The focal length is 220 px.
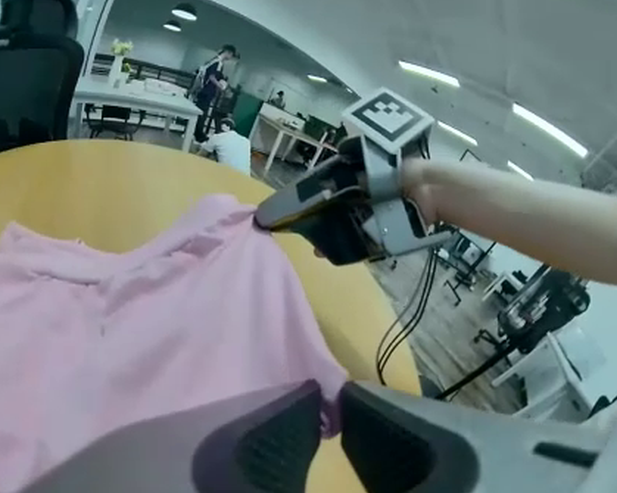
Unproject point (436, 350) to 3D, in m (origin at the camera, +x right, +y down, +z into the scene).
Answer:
(1.265, 1.024, 1.824)

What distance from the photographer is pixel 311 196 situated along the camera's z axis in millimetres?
199

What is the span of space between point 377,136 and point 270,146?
4.48 metres

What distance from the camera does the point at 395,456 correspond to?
0.173 feet

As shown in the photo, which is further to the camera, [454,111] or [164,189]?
[454,111]

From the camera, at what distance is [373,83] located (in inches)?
173.20

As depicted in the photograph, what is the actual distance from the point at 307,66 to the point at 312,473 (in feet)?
19.67

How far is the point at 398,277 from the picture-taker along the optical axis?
266.8 centimetres

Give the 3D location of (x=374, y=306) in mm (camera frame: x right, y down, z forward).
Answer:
(123, 112, 390)

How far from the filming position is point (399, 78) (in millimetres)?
4500

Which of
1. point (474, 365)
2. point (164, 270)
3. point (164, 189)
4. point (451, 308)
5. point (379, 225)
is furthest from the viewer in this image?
point (451, 308)

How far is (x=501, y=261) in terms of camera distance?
397.0 centimetres

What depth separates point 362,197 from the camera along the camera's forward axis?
0.20 m

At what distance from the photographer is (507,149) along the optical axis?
3.83 m

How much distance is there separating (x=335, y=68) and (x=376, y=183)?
5.11 m

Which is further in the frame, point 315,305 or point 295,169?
point 295,169

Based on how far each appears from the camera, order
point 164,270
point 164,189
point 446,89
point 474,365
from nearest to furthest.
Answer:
point 164,270 < point 164,189 < point 474,365 < point 446,89

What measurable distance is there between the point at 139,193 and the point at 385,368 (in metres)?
0.51

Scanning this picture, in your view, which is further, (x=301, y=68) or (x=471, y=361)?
(x=301, y=68)

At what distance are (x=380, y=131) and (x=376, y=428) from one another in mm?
209

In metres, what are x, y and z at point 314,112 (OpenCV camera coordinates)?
(0.098, -3.376, 5.222)

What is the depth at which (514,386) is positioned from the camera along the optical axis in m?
1.89

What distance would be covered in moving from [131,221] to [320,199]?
0.30 metres
